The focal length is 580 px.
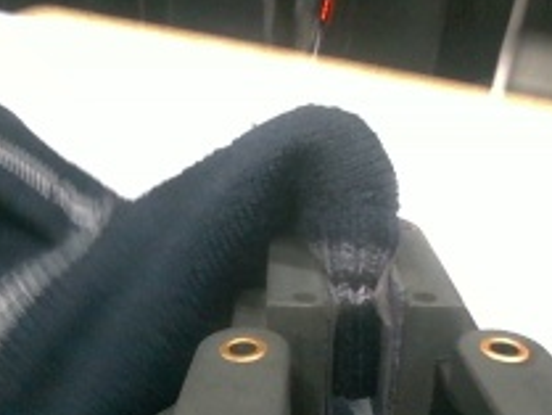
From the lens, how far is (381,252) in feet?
0.31

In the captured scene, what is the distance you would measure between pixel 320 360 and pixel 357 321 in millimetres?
13

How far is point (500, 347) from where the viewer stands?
72mm

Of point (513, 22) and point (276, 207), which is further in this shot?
point (513, 22)

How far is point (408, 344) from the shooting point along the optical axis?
0.272ft

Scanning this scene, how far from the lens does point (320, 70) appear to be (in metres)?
0.56

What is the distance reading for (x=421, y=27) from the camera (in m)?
1.69

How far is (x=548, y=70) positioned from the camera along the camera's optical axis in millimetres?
1596

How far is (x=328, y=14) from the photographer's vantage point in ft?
6.74

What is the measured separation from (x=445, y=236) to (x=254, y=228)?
0.24 m

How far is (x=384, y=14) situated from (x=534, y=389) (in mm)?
1879

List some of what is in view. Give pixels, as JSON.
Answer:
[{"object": "dark garment", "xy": [1, 284]}]

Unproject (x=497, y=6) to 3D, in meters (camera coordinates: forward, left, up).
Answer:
(1.589, -0.611, 0.550)

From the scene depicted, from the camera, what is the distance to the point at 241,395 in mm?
63

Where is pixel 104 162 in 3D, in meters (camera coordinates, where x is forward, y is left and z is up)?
(0.380, 0.111, 0.029)

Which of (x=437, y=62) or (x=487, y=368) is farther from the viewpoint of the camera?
(x=437, y=62)

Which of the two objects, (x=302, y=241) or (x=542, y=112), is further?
(x=542, y=112)

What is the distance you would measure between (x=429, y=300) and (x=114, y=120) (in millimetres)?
385
